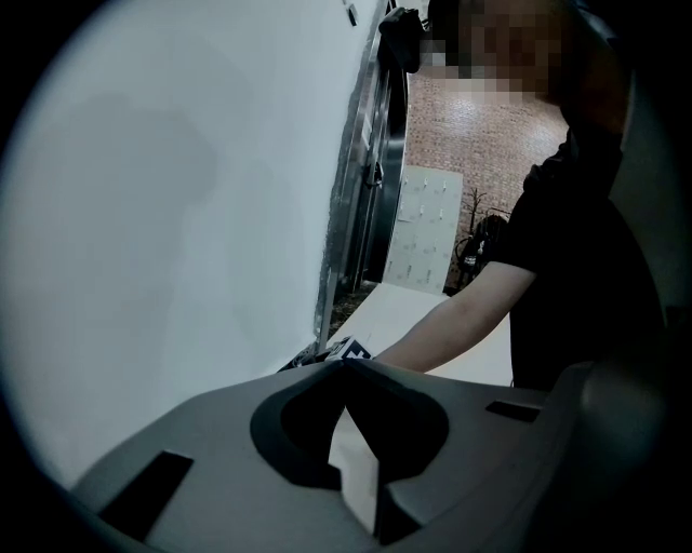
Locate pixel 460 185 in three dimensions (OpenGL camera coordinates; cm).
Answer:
(163.2, 121.9, -187.2)

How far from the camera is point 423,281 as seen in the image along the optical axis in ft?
6.89

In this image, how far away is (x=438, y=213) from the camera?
1984 millimetres

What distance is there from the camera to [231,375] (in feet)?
0.76

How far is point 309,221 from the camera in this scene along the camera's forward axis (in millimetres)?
398

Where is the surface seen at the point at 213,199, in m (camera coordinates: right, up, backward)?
(-0.168, 0.093, -0.167)

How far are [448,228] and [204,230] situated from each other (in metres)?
2.46

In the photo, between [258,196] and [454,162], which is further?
[454,162]

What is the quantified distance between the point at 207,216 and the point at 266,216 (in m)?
0.11

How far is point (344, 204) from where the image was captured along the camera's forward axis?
497 mm

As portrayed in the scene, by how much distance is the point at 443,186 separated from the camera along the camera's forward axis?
1933mm

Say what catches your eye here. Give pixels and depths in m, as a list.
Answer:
- white panel (427, 232): 2.041 m

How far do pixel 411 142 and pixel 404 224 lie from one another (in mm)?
1518

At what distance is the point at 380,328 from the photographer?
0.95 metres

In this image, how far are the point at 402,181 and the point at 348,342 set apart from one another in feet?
7.81

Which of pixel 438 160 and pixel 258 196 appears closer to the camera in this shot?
pixel 258 196

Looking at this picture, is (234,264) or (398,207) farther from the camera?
(398,207)

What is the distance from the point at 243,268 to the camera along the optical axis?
0.24 metres
